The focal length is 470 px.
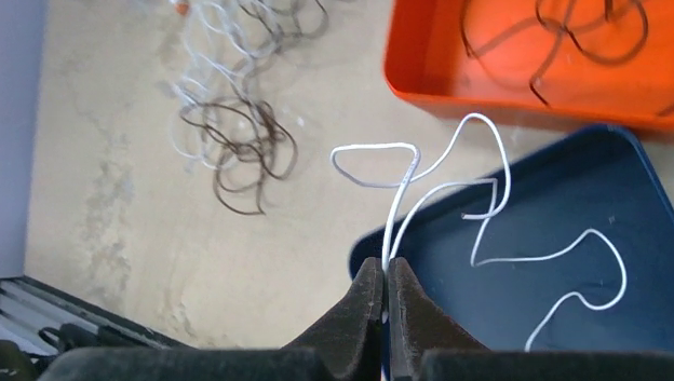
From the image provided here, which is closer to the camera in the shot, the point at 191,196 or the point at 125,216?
the point at 191,196

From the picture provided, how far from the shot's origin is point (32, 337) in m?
0.672

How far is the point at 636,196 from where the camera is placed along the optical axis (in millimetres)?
256

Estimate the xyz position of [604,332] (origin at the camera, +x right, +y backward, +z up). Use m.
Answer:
(0.160, -0.260, -0.085)

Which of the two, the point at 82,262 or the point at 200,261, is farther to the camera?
the point at 82,262

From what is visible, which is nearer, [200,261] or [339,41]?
[339,41]

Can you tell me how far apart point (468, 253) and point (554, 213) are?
0.064m

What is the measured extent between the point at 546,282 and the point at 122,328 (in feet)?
1.560

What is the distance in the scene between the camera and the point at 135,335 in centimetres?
53.9

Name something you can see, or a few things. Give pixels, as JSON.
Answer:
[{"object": "white cable", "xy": [391, 235]}, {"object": "orange tray", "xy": [529, 104]}]

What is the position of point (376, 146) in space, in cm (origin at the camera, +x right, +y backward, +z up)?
(3.1, -36.6, 3.4)

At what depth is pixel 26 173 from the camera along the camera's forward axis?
74.2cm

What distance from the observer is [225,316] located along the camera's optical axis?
18.03 inches

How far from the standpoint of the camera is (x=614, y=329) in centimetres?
25.7

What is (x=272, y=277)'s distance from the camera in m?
0.425

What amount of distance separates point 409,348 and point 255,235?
37.5cm

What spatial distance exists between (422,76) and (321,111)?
0.098m

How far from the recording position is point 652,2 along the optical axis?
0.846ft
